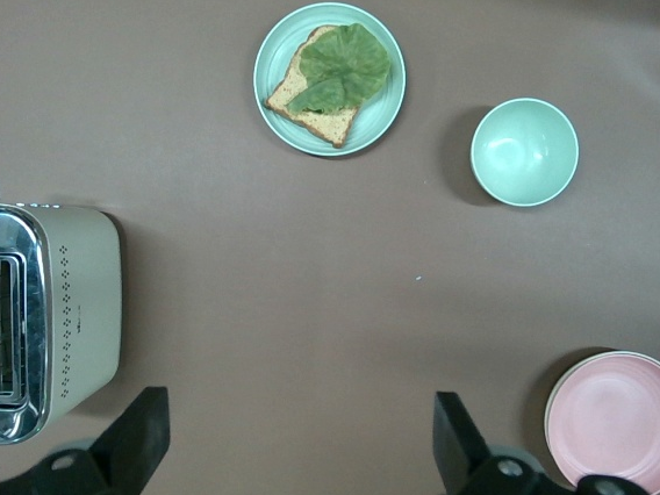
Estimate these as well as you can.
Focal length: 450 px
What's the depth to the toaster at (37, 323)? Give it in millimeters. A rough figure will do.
456
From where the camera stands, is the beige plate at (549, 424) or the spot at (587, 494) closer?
spot at (587, 494)
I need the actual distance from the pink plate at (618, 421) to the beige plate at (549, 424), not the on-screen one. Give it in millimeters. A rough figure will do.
101
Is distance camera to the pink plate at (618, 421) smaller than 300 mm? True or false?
false
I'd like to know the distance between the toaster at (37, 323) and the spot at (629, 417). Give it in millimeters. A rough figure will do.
740
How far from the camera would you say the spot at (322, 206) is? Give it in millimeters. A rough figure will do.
619
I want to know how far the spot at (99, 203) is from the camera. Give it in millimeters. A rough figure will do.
623
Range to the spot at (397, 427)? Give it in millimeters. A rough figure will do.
633
